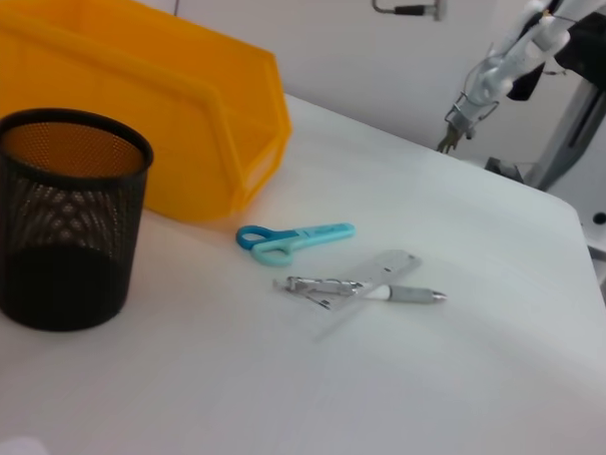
> So which is further, the yellow trash can near (184, 101) or the spot at pixel (310, 101)?
The spot at pixel (310, 101) is further away.
> Is the spot at pixel (94, 358) or the spot at pixel (26, 34) the nearer one?
That would be the spot at pixel (94, 358).
> What's the camera's distance to the spot at pixel (458, 52)?
It's 791 mm away.
> How far from the camera would you say the spot at pixel (586, 429) is?
Roughly 423 mm from the viewpoint.
> Depth of the spot at pixel (506, 402) from the viewer?
About 422 mm from the camera.
> Could you check if the spot at pixel (93, 248) is closer to the camera than 400 mm? (yes/no)
yes
> Using depth, how far is the yellow trash can near (184, 101) from the spot at pixel (310, 101)?
~458 mm
